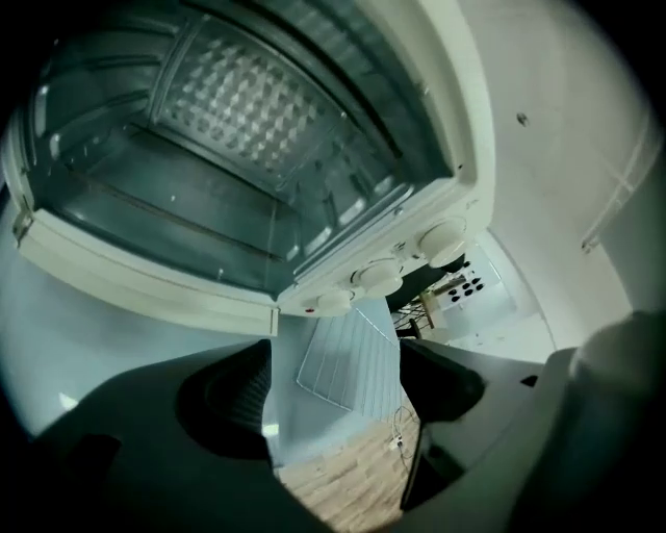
1. what is distance of the surface at <453, 297> to the camera
Tell me briefly.
Approximately 365.6 centimetres.
2. At which pixel can you see a rack, and how far away, in cm? Don't guess: give "can't see it" if it isn't shown.
<348, 357>, 27.4 centimetres
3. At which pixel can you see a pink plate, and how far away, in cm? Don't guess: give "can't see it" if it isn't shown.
can't see it
